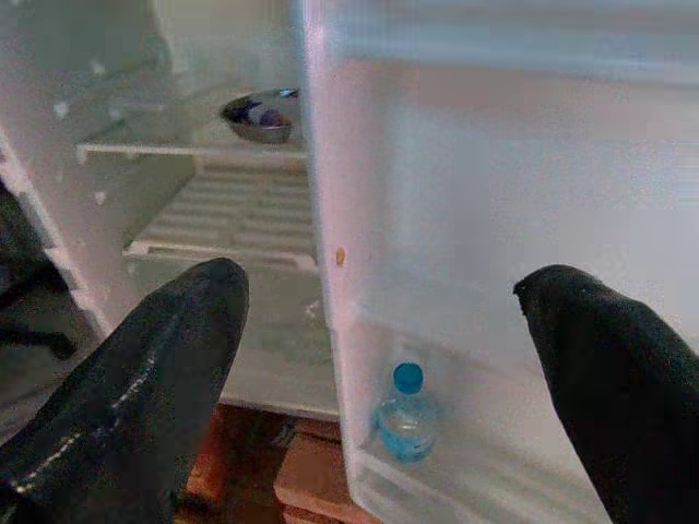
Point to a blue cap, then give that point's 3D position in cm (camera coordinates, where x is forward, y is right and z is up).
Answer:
[407, 378], at (43.9, 5.9, -11.9)

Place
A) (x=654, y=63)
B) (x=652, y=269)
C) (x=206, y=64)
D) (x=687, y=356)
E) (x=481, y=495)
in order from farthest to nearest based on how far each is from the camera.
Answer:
1. (x=206, y=64)
2. (x=481, y=495)
3. (x=652, y=269)
4. (x=654, y=63)
5. (x=687, y=356)

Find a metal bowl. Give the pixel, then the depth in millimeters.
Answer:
(260, 115), 554 millimeters

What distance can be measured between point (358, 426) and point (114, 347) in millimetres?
434

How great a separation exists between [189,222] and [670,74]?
656mm

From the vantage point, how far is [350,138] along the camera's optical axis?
10.83 inches

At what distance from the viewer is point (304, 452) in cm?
71.3

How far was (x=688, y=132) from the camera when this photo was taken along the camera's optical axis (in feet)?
0.70

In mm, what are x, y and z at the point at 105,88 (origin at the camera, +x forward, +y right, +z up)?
(624, -347, 243)

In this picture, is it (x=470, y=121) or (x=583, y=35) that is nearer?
(x=583, y=35)

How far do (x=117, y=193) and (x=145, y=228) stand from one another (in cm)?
6.7

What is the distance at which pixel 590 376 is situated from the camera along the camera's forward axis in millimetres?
77

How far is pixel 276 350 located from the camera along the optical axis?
2.583 ft

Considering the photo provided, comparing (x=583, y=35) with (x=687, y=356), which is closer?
(x=687, y=356)

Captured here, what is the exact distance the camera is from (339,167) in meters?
0.28

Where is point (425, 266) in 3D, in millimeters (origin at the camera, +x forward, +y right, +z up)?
(357, 62, -6)

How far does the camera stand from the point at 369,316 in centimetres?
34.3

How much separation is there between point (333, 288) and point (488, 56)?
190 millimetres

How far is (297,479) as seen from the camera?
682mm
